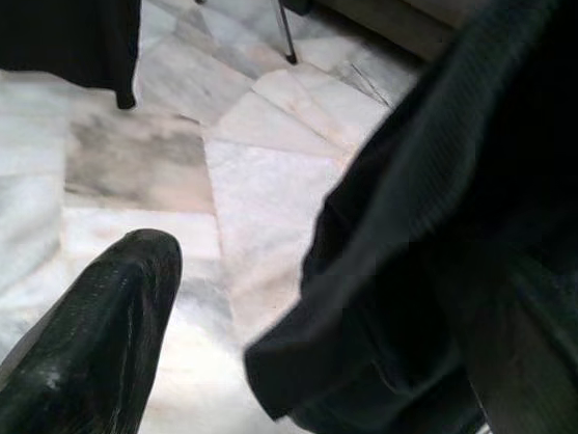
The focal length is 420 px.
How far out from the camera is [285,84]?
1.217 m

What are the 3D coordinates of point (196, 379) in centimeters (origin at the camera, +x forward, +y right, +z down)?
(71.2, -15.9, 28.0)

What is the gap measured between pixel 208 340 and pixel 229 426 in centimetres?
15.1

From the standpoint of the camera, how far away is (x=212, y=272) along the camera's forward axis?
83.4 centimetres

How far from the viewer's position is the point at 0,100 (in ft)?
3.208

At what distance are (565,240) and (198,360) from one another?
71.9 centimetres

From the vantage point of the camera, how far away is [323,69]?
4.263 ft

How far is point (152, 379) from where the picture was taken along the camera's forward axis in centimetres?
8.2

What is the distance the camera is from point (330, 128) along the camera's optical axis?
45.27 inches

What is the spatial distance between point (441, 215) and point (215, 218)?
0.851 metres

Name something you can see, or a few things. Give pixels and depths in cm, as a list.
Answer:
- black cloth (379, 320): 10.0 cm

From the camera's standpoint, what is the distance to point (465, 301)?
0.080 metres

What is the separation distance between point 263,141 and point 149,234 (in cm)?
99.6

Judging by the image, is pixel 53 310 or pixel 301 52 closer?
pixel 53 310

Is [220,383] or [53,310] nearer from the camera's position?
[53,310]

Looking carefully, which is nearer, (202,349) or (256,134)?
(202,349)

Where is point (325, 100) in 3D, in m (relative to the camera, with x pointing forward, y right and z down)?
(1.212, 0.104, -0.335)

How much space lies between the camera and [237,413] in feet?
2.280
